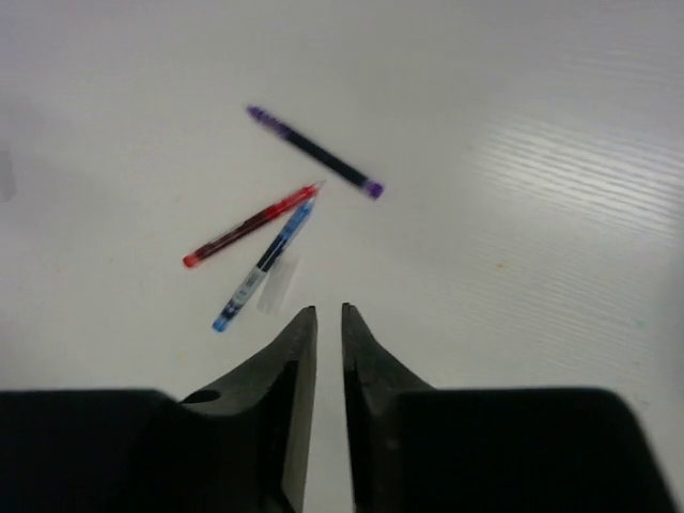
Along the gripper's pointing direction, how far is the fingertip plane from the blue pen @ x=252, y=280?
~98 millimetres
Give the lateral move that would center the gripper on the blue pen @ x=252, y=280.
58 millimetres left
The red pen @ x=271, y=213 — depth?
~290 millimetres
